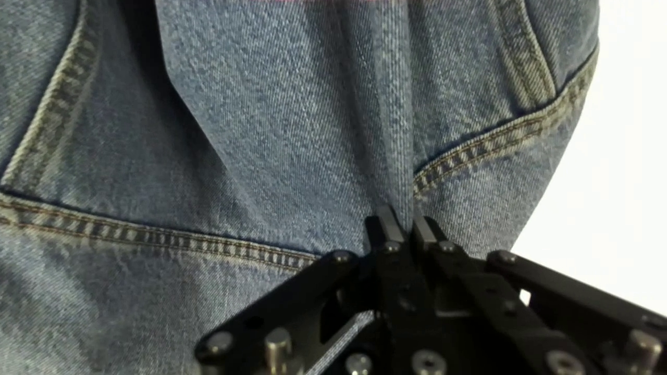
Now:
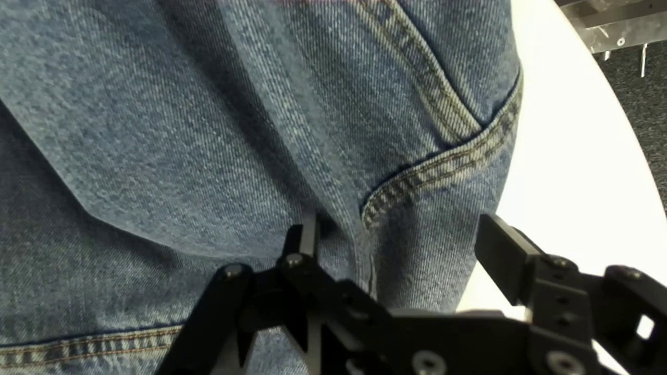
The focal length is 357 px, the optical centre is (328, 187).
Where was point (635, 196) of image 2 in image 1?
out of view
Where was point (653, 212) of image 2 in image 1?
out of view
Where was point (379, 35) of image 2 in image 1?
out of view
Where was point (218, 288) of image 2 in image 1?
on the gripper
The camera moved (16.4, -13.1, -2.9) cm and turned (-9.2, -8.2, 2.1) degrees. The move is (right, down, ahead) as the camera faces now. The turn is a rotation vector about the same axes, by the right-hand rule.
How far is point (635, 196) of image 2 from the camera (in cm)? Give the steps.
Match in image 1: out of view, so can't triangulate
Estimated depth ≈ 24.9 cm
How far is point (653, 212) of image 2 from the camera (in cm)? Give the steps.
Match in image 1: out of view, so can't triangulate
Estimated depth ≈ 25.6 cm
